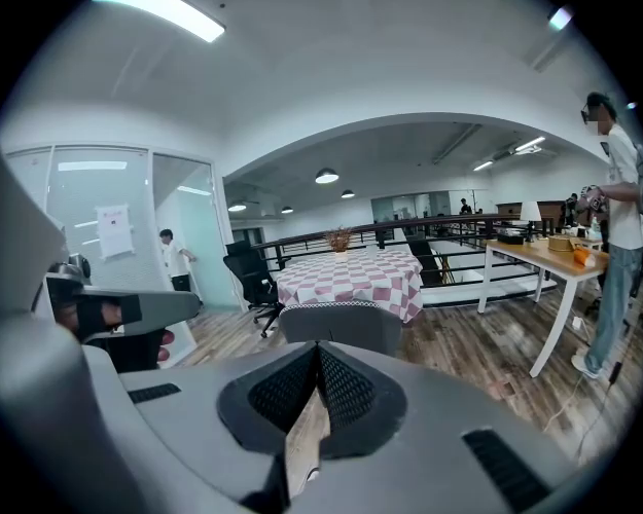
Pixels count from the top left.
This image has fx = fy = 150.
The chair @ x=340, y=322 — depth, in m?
Approximately 0.399 m.
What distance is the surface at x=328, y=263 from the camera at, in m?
About 1.165 m from the camera.
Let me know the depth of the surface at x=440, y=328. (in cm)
The camera is 115.1 cm from the surface at x=440, y=328.
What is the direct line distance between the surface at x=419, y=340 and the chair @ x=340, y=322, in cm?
Close to 117.3 cm.
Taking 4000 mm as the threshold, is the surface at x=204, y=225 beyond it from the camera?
Nope.
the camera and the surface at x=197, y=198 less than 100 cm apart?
Nope.
